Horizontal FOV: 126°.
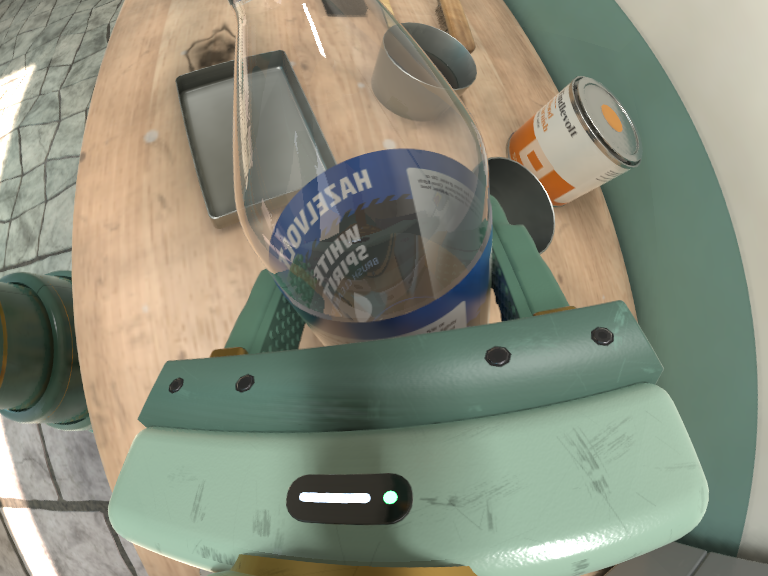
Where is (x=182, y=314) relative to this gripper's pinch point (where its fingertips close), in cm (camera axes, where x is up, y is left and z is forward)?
(-4.6, 15.9, 8.6)

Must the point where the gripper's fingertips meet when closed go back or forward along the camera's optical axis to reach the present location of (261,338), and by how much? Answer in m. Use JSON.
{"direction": "back", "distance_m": 0.053}

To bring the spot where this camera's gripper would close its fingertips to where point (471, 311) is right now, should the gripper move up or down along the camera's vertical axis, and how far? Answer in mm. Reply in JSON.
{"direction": "down", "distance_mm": 32}

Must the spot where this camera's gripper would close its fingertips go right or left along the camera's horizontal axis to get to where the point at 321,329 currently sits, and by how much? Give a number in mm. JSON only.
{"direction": "left", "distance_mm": 21}

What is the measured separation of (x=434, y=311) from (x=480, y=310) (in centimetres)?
2.8

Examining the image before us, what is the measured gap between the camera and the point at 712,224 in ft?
0.871

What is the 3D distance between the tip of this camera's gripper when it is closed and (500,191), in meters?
0.173

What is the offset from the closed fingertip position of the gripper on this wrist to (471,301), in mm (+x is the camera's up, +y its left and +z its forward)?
(-29, -21, -53)

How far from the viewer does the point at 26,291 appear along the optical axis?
0.325m

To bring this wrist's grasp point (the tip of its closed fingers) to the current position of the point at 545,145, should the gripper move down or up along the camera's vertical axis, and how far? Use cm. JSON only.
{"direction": "up", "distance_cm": 11.7}

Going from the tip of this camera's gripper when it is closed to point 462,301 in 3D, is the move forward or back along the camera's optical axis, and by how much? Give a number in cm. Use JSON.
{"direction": "back", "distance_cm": 5.8}

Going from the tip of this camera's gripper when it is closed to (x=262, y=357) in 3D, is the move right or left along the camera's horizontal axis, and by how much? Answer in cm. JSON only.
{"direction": "left", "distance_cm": 3.0}

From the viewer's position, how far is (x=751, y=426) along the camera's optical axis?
0.719 feet

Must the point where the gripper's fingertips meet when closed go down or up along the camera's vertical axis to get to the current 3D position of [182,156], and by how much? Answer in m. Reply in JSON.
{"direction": "up", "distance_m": 0.090}

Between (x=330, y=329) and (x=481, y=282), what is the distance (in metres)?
0.045

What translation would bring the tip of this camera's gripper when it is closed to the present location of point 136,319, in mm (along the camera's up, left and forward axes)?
(-50, 197, 74)

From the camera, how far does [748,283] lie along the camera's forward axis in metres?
0.231

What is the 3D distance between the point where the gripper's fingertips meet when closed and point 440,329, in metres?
0.067

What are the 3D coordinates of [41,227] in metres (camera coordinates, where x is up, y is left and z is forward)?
(0.233, 1.319, 0.866)
